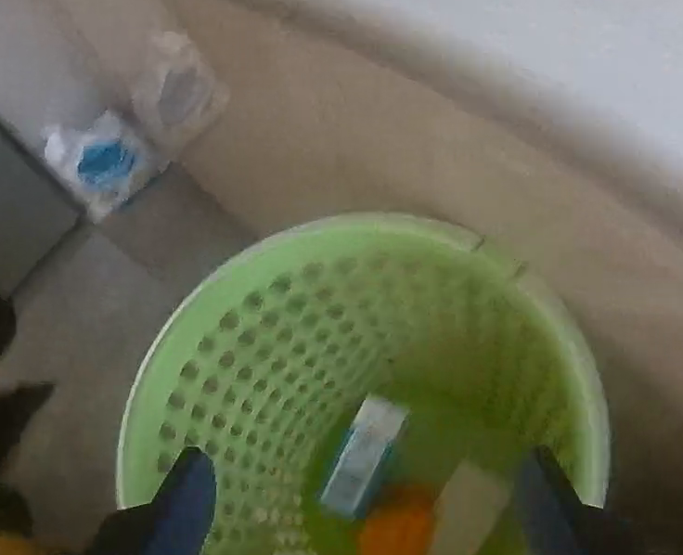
The depth offset of the plastic bag at (101, 158) relative to the green perforated basket at (217, 352) is 92 cm.
The picture puts the blue-and-white carton at (366, 452) at a depth of 47 cm.
The camera sees the white box at (468, 512) at a depth of 47 cm.
The estimated distance from the plastic bag at (101, 158) to the blue-and-white carton at (366, 452) is 111 cm.
From where the picture was taken, the surface at (349, 279) is about 37 cm away.
